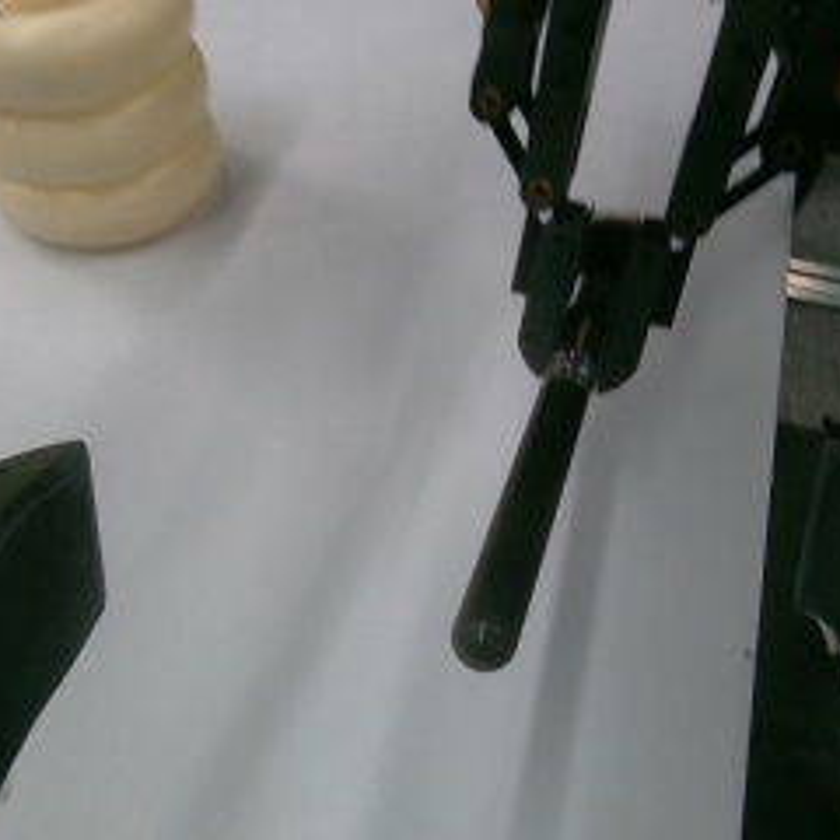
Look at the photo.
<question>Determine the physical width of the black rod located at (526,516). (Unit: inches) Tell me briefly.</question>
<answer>About 0.4 in.</answer>
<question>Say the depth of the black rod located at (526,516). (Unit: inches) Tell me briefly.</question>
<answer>Its depth is about 5.9 in.</answer>
